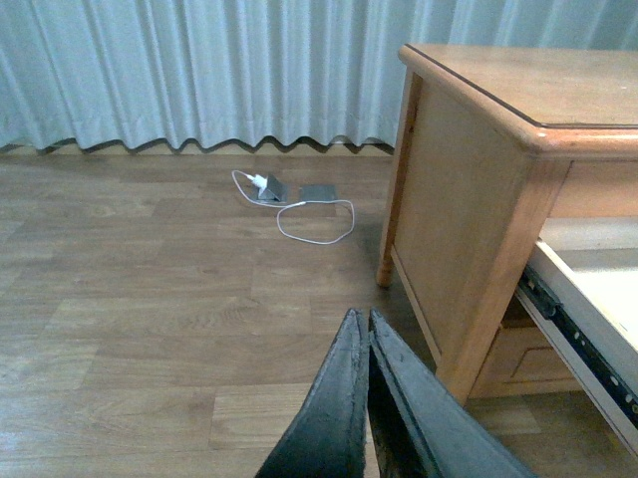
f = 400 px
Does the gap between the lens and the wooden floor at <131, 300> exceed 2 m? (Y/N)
N

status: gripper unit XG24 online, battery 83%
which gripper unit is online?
XG24

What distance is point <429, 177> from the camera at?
0.62 m

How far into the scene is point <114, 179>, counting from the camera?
1.44 m

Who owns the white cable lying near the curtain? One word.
Unknown

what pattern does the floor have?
wood-grain planks

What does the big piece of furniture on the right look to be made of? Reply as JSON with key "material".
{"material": "wood"}

